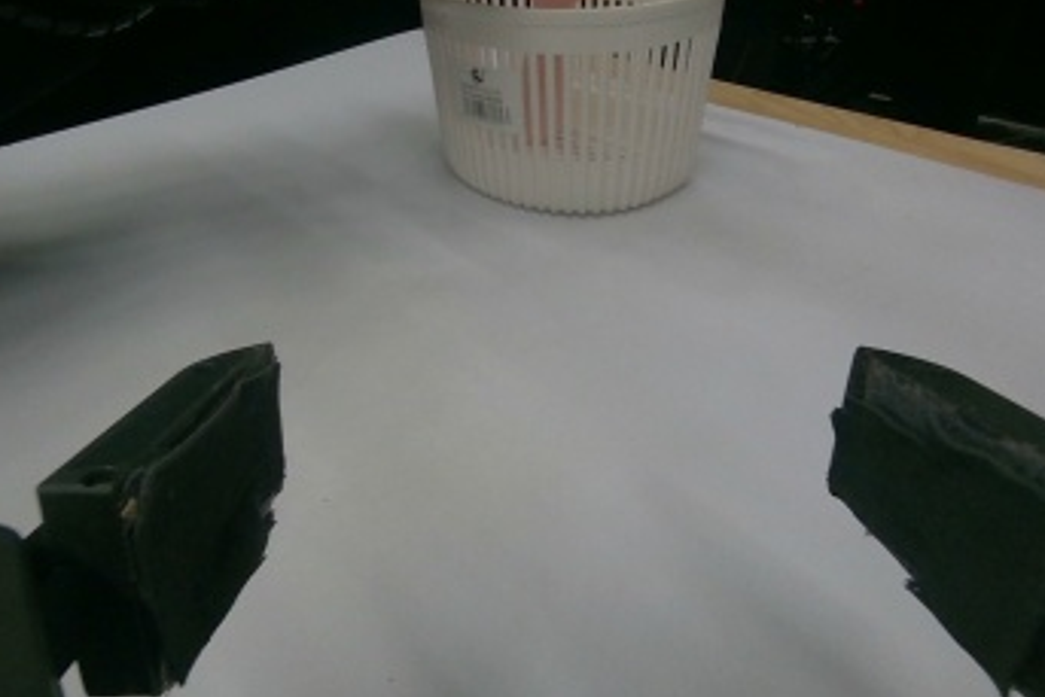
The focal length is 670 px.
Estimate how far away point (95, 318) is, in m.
0.301
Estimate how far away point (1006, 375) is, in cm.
23.6
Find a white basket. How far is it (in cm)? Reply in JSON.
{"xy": [568, 86], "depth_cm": 29.9}
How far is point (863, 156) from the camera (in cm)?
38.0
